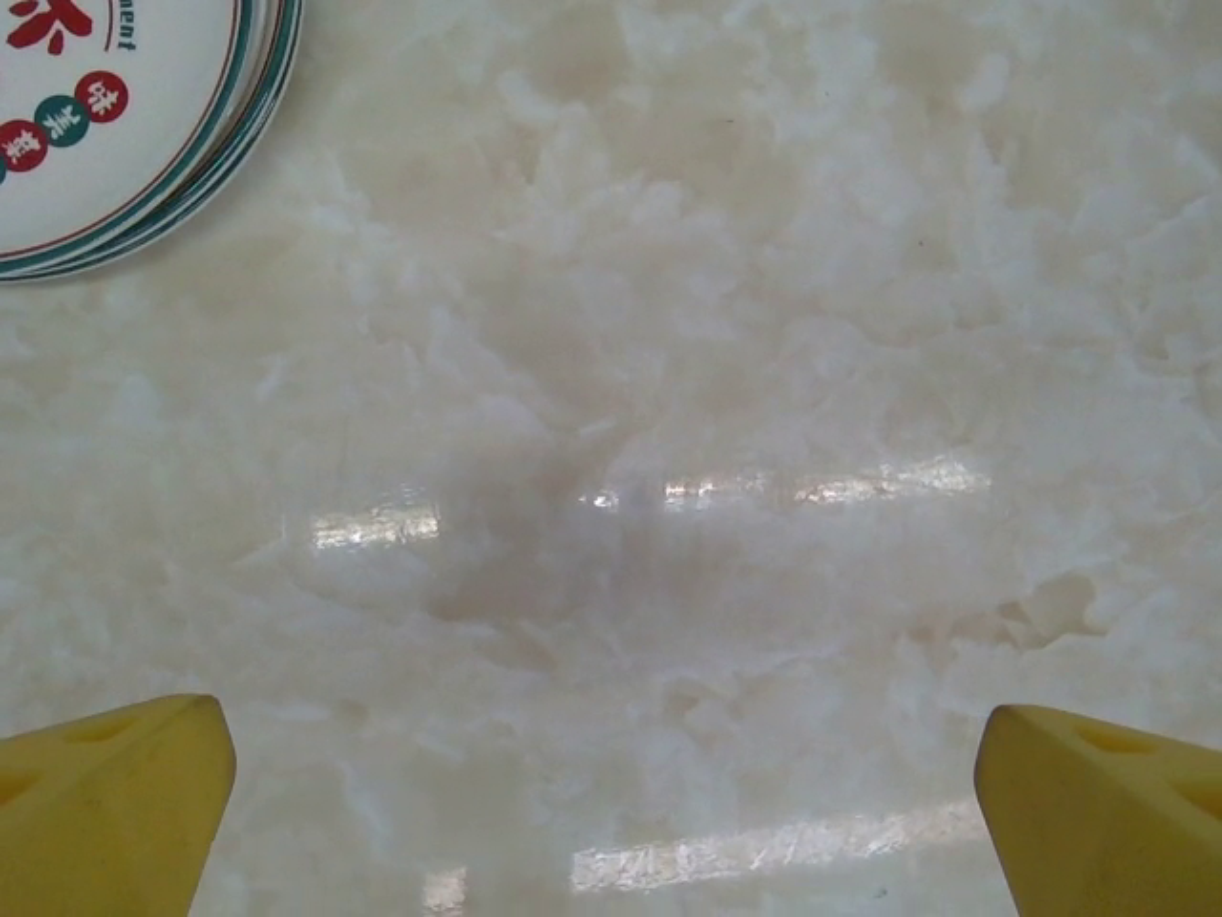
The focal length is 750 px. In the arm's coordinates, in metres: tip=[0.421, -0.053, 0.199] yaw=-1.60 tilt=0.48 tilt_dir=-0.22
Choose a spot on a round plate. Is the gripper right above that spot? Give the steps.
Round plate: pixel (121, 86)
Where the gripper would land: (554, 563)
Error right in the picture ≈ -0.139 m
Error up in the picture ≈ 0.155 m
Picture right, in the arm's axes = (cos(yaw), sin(yaw)) = (cos(-1.60), sin(-1.60)) = (-0.029, -1.000)
Picture up, in the arm's axes = (-sin(yaw), cos(yaw)) = (1.000, -0.029)
Move = error right × picture right + error up × picture up = -0.139 × (-0.029, -1.000) + 0.155 × (1.000, -0.029) = (0.159, 0.135) m
Target = tip + move = (0.421, -0.053) + (0.159, 0.135) = (0.580, 0.082) m
Distance to move = √(0.159² + 0.135²) = 0.209 m
Lined up (within 0.02 m)? 0.209 ≥ 0.02, so no
